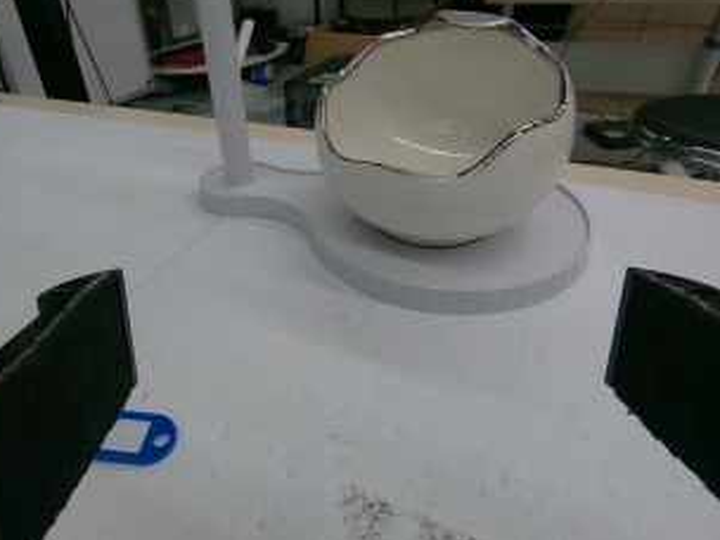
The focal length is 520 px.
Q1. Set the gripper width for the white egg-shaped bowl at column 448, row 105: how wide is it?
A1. about 13 centimetres

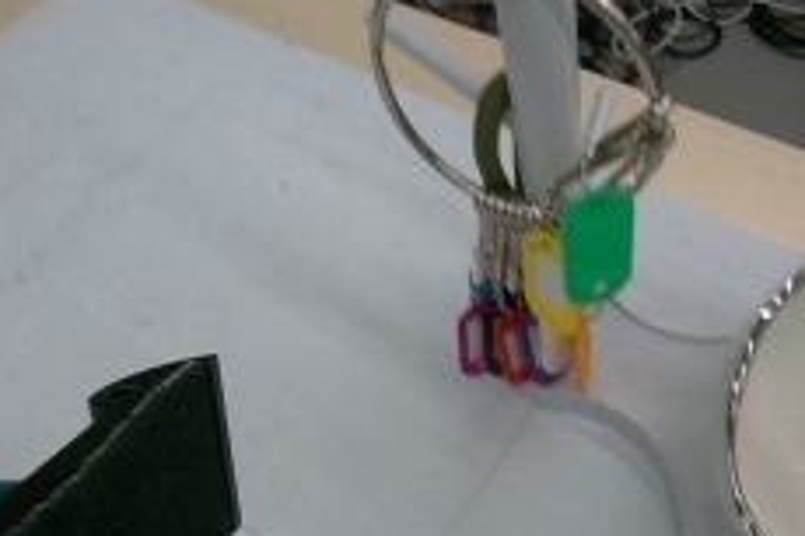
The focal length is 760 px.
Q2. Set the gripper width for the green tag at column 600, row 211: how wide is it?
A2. about 2 centimetres

